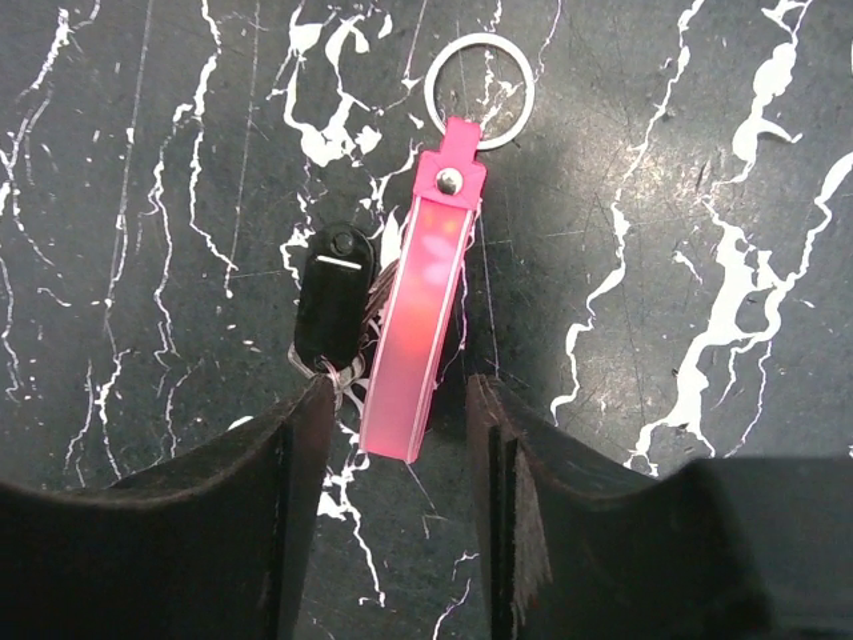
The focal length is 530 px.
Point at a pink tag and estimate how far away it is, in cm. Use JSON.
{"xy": [443, 219], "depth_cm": 15.2}
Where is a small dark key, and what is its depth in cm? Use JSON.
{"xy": [339, 270], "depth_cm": 16.5}
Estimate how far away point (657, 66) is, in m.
0.14
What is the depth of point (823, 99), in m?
0.13
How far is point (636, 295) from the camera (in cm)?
15.5
